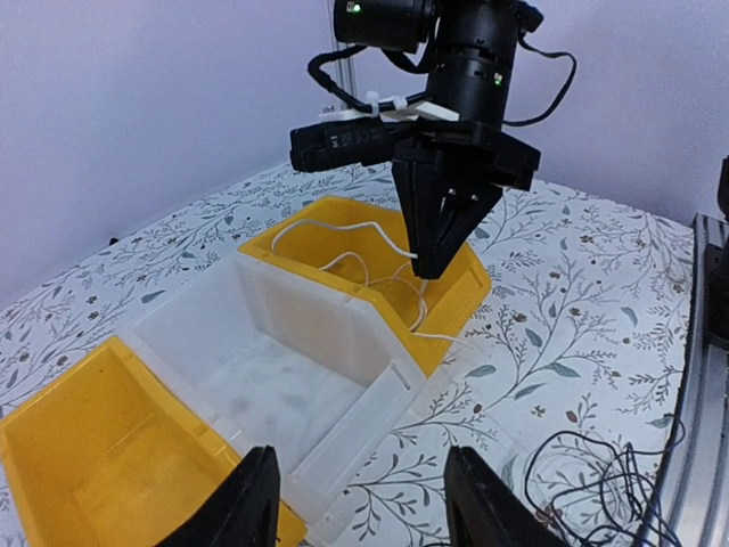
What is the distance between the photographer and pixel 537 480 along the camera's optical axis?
0.663 feet

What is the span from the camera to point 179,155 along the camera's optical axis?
60.1 cm

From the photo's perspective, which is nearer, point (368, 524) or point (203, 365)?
point (368, 524)

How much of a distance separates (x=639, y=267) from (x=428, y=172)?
0.31 metres

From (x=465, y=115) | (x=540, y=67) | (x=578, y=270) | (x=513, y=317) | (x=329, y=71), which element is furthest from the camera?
(x=329, y=71)

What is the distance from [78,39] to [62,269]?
0.36 m

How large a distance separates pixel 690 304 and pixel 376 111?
1.215ft

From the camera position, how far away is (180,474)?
0.729 ft

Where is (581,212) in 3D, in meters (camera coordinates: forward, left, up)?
(0.472, -0.302, 0.077)

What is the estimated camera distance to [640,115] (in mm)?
444

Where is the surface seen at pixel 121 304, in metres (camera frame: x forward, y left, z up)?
(0.396, 0.282, -0.043)

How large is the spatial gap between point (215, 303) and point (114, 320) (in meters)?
0.18

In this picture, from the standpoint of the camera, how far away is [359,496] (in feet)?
0.69

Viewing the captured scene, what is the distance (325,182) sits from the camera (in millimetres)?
619

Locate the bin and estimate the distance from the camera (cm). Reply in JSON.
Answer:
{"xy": [456, 308], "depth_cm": 28.8}

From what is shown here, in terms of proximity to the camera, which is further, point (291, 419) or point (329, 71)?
point (329, 71)

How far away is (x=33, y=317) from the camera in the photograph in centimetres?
39.0

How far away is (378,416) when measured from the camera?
219 millimetres
